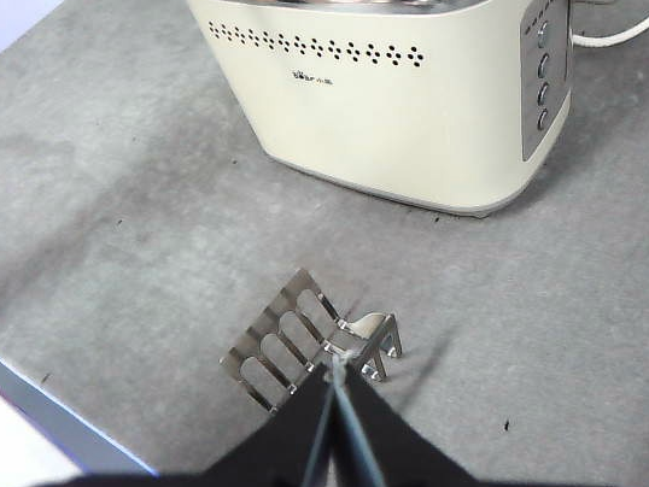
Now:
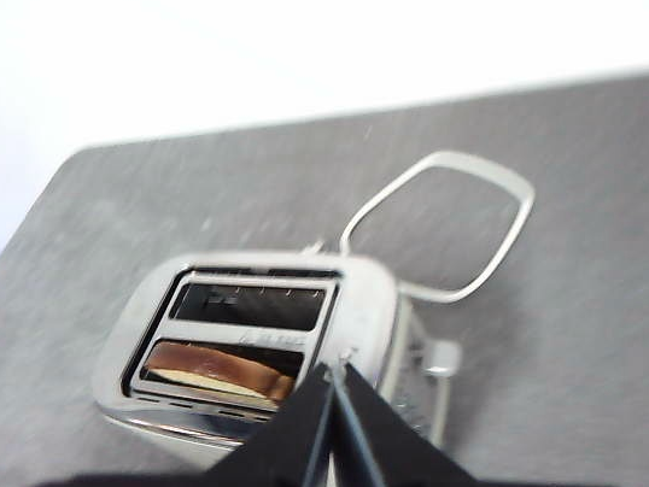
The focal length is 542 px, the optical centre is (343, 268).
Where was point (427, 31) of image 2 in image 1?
out of view
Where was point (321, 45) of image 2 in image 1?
out of view
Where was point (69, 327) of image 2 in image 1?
[147, 39]
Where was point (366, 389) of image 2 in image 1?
on the gripper
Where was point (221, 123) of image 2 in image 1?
out of view
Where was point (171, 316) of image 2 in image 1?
out of view
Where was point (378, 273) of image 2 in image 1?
out of view
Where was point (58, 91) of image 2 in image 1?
out of view
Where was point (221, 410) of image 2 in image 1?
out of view
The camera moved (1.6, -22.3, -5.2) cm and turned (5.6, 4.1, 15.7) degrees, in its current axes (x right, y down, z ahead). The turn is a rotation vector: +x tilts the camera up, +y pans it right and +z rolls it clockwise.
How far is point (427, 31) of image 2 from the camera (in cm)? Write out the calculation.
In image 1: out of view, so can't triangulate
Depth by eye ≈ 65.9 cm
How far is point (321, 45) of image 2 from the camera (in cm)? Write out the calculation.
In image 1: out of view, so can't triangulate
Depth by eye ≈ 71.7 cm
